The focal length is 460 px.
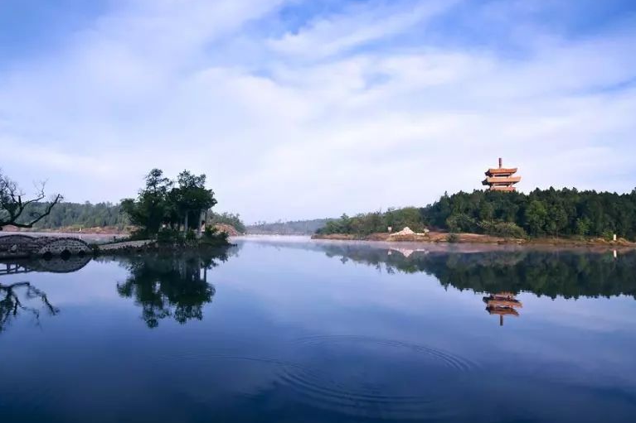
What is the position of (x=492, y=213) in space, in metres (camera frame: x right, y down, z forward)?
(23.12, 0.20, 63.93)

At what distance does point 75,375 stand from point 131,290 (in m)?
8.34

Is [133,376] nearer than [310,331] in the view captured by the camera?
Yes

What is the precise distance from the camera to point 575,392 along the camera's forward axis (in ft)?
21.5

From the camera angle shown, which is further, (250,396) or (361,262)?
(361,262)

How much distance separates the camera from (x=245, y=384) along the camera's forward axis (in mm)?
6173

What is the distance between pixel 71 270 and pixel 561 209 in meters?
58.3

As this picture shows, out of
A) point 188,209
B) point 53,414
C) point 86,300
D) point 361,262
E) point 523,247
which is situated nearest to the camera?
point 53,414

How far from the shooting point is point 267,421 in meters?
5.03

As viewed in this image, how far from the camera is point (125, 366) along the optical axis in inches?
268

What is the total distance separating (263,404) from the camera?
553 centimetres

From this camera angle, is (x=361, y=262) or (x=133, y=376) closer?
(x=133, y=376)

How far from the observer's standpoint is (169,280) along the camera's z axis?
17082 mm

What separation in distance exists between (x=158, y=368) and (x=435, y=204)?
72.3 meters

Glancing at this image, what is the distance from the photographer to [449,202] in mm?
71749

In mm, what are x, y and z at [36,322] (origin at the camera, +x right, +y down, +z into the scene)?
(-6244, 2467, 9599)

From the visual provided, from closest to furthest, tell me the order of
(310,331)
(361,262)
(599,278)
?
(310,331) → (599,278) → (361,262)

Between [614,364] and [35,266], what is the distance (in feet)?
74.0

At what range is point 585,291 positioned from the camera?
16741mm

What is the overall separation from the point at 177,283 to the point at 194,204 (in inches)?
892

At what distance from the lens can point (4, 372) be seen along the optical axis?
6250 mm

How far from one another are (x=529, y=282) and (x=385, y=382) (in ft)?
47.8

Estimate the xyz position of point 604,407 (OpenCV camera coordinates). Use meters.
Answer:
(3.49, 2.42, 6.05)
